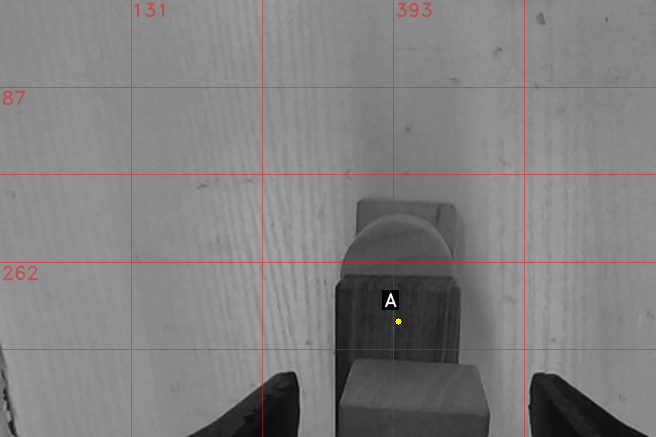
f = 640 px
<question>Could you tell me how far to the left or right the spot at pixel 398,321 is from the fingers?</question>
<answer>I'd say 0.5 centimetres left.</answer>
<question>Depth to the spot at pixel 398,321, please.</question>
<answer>Looks like 15.1 centimetres.</answer>
